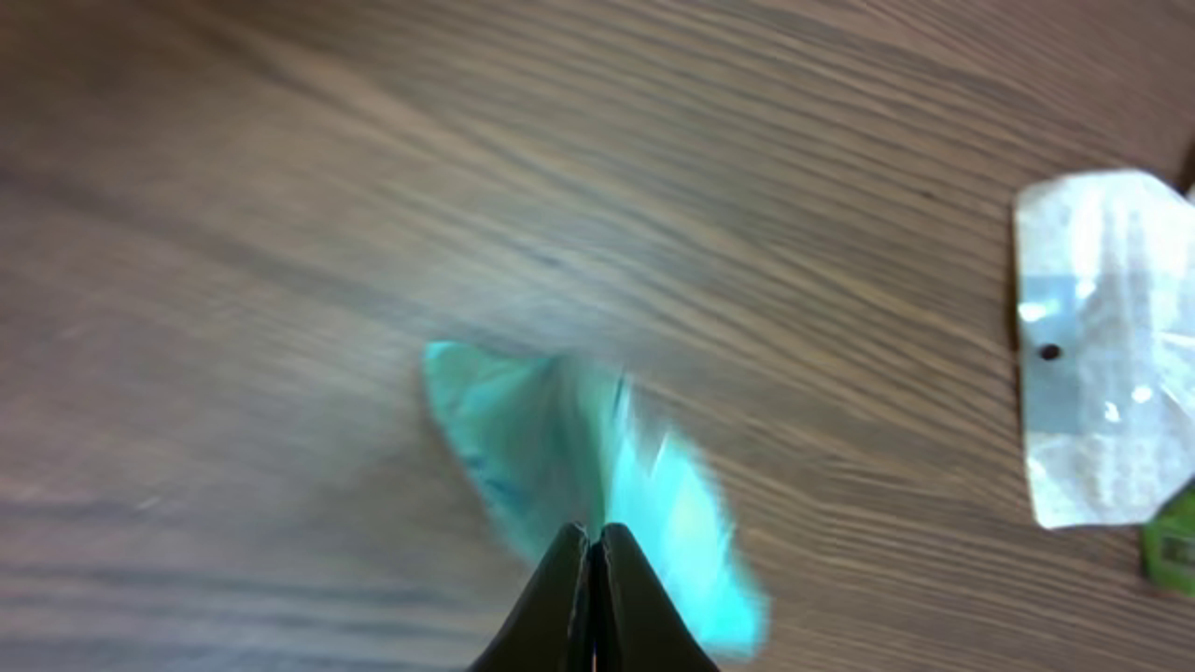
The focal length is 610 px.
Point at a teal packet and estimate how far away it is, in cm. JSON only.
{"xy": [570, 456], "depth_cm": 21.9}
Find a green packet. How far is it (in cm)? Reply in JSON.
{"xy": [1164, 542], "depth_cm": 27.1}
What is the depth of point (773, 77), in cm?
25.8
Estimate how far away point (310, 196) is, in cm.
21.3
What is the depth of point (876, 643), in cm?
24.6
